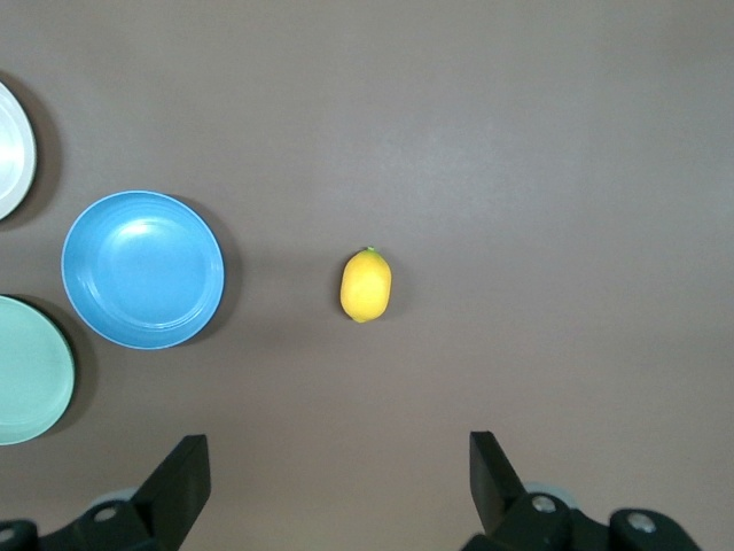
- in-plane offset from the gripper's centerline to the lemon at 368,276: Right 0.013 meters, up 0.020 meters
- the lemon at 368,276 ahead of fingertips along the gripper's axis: 0.357 meters
